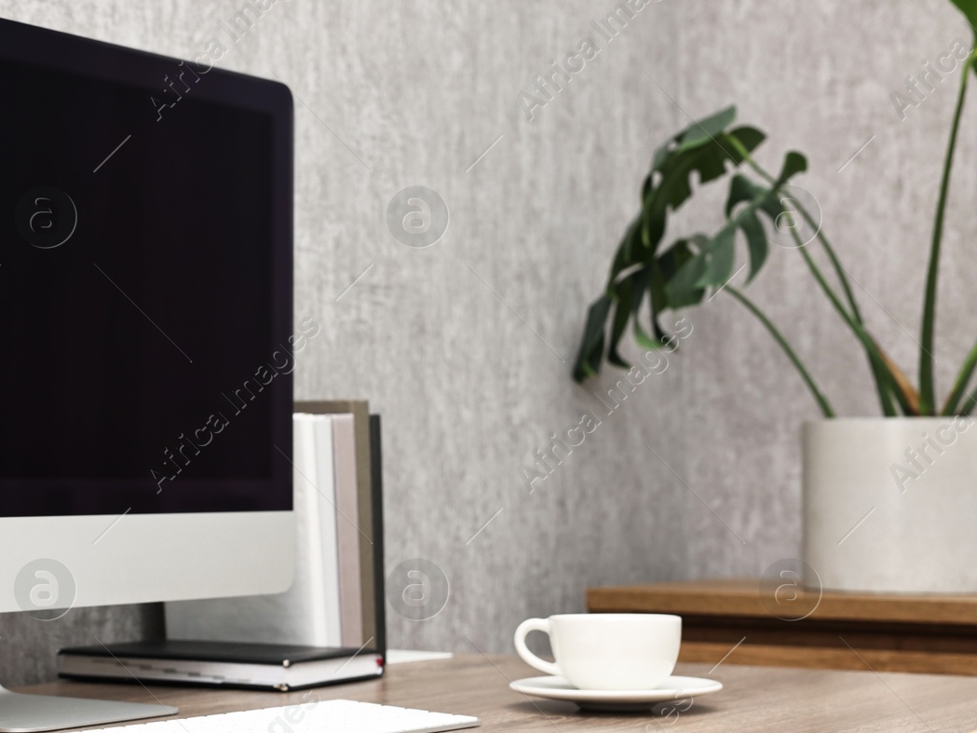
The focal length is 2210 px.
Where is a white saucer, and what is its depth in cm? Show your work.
Pixel: (617, 697)
Edges: (511, 688), (721, 689)
Span in the image = √((721 - 511)² + (689 - 688)²) = 210 px
Real span ≈ 14.9 cm
Depth = focal length · real span / span in the image = 2210 · 14.9 / 210 = 156.8 cm
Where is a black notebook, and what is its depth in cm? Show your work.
Pixel: (221, 662)
Edges: (57, 659), (381, 666)
Span in the image = √((381 - 57)² + (666 - 659)²) = 324 px
Real span ≈ 25.6 cm
Depth = focal length · real span / span in the image = 2210 · 25.6 / 324 = 174.6 cm
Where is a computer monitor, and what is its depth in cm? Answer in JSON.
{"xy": [13, 332], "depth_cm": 151.9}
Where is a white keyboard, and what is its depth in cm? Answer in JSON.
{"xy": [258, 731], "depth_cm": 143.6}
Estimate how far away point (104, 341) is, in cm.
157.7
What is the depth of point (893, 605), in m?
2.215
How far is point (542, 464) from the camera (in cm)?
246.7
